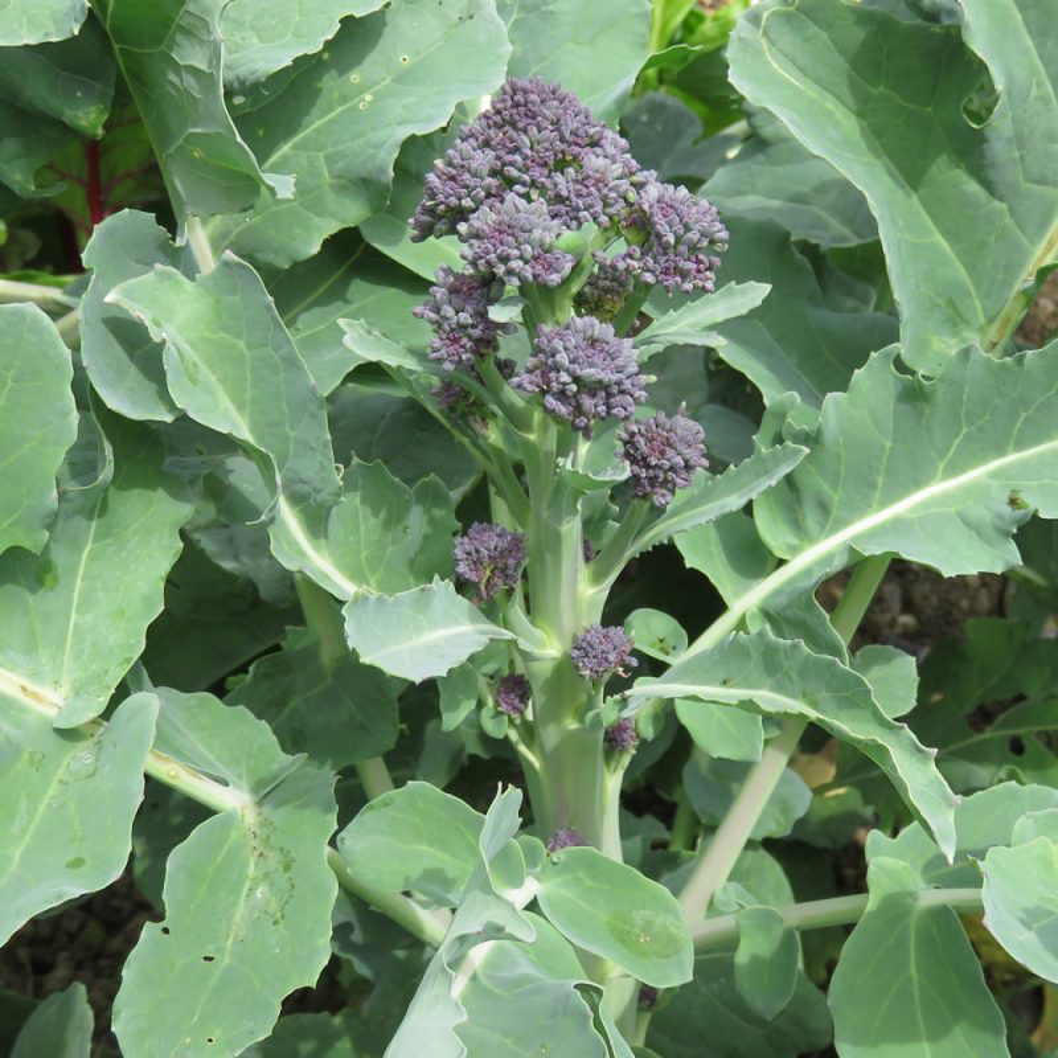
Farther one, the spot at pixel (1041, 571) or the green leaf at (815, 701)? The spot at pixel (1041, 571)
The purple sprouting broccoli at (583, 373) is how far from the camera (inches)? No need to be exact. About 23 inches
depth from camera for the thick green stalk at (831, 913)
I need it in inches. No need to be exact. About 26 inches
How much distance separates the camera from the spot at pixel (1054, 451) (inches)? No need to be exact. About 26 inches
